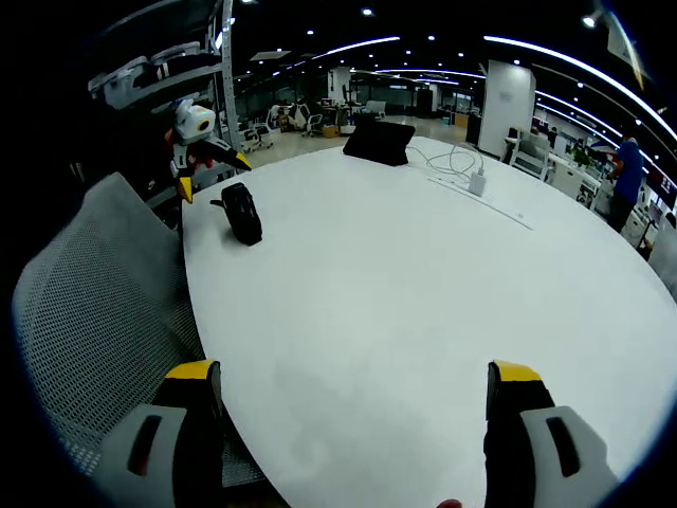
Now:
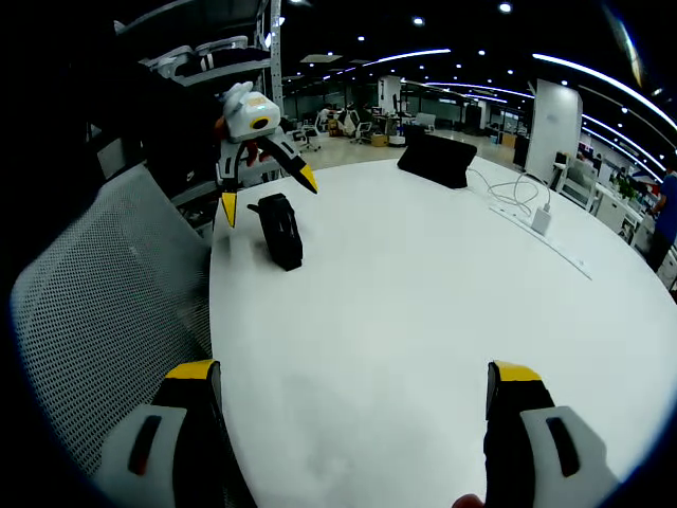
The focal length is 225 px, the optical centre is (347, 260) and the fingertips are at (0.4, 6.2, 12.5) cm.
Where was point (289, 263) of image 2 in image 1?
[251, 238]
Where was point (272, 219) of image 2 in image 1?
[234, 202]
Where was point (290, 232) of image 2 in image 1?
[249, 212]
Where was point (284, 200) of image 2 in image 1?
[242, 187]
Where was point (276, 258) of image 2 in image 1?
[240, 237]
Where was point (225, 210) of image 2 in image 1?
[185, 194]
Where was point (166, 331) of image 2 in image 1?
[155, 328]
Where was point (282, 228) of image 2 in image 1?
[243, 209]
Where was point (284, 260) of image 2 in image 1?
[246, 237]
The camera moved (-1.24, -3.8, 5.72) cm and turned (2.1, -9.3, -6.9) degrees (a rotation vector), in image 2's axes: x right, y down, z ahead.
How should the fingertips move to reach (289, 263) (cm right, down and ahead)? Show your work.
Match in image 1: (251, 238)
Lens distortion: small
With the camera's turn undone = (251, 238) rotated by (-2.1, 9.3, 6.9) degrees = (294, 239)
Shift in y = 239 - 263 = -24 px
Pixels from centre = 239 - 260 = -21 px
Depth = (focal length × move down - pixels from centre × move ahead) / shift = (225 × (-3.8) - (-21) × 5.72) / (-24) = (-855 - (-120.12)) / (-24) = -734.88 / (-24) = 30.6 cm
Right of the camera ≈ -8.1 cm
Down from the camera ≈ 0.4 cm
Offset = (right, down, depth) - fingertips = (-8.1, 0.4, 30.6) - (0.4, 6.2, 12.5) = (-8.5, -5.8, 18.1) cm
Between the fingers? no
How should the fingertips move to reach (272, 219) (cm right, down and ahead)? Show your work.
Match in image 1: (234, 202)
Lens distortion: too large to triangulate
Depth ≈ 28.6 cm
Right of the camera ≈ -10.0 cm
Down from the camera ≈ -5.5 cm
Offset = (right, down, depth) - fingertips = (-10.0, -5.5, 28.6) - (0.4, 6.2, 12.5) = (-10.4, -11.7, 16.1) cm
Between the fingers? no
